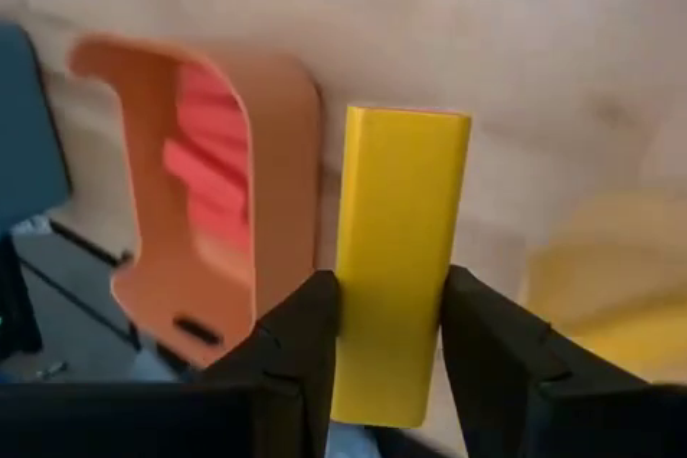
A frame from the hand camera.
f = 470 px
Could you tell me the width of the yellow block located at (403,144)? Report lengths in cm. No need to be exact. About 2 centimetres.
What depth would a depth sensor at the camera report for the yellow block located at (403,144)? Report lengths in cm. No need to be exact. About 9 centimetres.
